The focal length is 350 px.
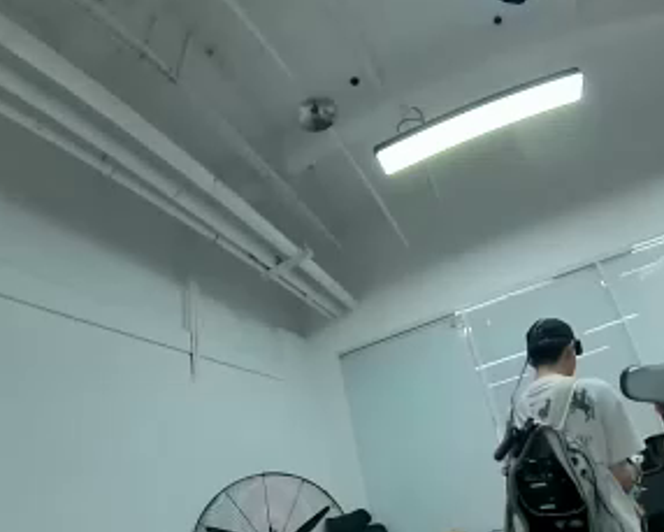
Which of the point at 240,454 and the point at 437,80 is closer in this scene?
the point at 240,454

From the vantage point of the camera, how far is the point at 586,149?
285.0 centimetres

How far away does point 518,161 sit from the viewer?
3094 mm

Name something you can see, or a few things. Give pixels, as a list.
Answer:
- person [604,430]

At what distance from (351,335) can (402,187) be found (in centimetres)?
148.2

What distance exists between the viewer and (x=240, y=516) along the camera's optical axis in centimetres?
134.0

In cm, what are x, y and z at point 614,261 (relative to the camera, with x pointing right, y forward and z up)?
(217.8, 232.8, 16.0)

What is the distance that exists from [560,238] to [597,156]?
96.1cm

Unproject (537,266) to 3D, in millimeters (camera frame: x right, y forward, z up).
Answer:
(1633, 2600, 67)

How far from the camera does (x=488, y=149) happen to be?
3.276 meters

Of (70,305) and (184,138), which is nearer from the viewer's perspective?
(70,305)

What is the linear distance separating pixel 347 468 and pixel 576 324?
7.023 feet

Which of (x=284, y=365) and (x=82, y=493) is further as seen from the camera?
(x=284, y=365)

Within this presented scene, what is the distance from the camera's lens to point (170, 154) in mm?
1579

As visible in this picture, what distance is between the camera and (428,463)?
2268mm

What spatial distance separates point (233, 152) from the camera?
2.720 metres

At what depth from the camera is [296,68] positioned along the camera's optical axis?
242.3cm

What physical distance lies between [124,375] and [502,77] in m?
3.154
